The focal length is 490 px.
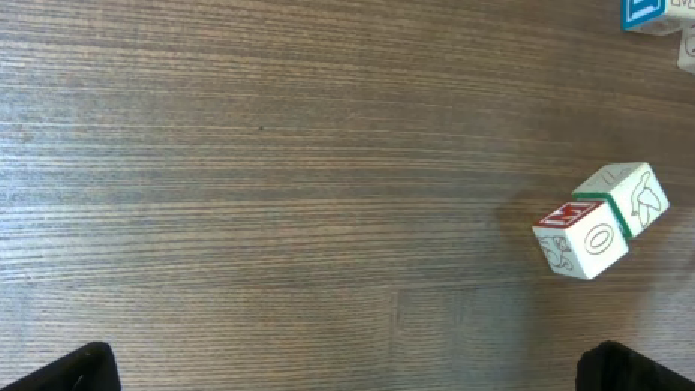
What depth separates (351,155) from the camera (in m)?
0.241

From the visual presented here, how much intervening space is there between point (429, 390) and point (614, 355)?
0.180 meters

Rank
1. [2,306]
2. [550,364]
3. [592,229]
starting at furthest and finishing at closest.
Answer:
[550,364] → [592,229] → [2,306]

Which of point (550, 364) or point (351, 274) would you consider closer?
point (351, 274)

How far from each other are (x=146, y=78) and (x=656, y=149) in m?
0.291

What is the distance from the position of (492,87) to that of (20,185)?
0.753 ft

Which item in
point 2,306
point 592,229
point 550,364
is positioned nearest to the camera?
point 2,306

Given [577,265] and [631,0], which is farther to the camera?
[631,0]

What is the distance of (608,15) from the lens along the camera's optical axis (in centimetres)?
28.5

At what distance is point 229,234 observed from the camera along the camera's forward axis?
0.225 m

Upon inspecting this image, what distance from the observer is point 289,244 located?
23.3 centimetres

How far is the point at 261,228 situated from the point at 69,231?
81mm

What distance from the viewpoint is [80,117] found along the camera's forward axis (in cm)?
20.9

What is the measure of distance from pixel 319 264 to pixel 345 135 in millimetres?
64

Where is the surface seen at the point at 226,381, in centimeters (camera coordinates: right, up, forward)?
(-5.5, -8.5, 22.4)

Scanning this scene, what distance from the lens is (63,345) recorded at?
207mm

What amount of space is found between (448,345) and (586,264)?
0.267 feet

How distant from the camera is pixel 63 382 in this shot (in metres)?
0.078

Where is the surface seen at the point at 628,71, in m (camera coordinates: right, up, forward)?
(0.170, 0.075, 0.288)

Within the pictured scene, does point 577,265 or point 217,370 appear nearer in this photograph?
point 217,370

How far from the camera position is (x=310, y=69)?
9.31 inches

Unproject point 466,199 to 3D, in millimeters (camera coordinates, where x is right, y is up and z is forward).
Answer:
(63, -2, 258)

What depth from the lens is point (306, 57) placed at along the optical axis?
0.774ft
